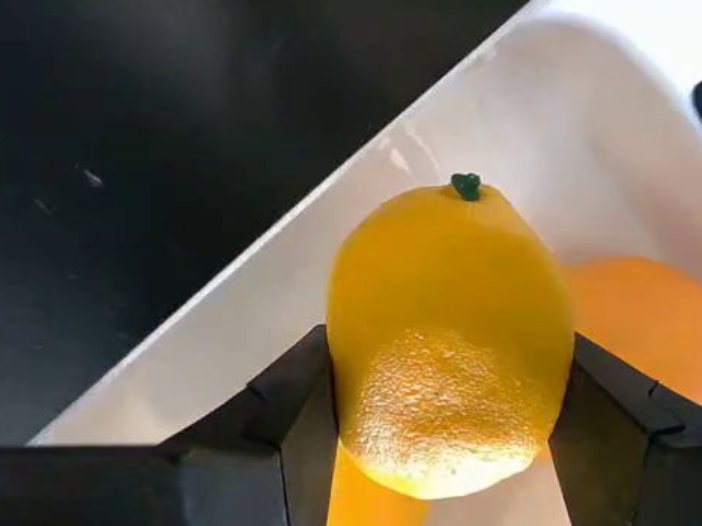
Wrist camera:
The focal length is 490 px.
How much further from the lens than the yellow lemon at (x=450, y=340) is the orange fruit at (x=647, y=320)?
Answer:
5.6 cm.
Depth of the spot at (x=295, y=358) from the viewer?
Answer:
8.6 cm.
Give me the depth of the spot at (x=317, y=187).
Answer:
15.8 cm.
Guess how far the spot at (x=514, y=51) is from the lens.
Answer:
14.9 cm.
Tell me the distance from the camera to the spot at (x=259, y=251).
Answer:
16.1 cm.
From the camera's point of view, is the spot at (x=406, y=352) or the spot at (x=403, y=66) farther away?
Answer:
The spot at (x=403, y=66).
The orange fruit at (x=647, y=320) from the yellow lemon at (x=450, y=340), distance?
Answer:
9.0 cm.
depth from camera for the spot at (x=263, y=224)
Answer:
16.0 cm.
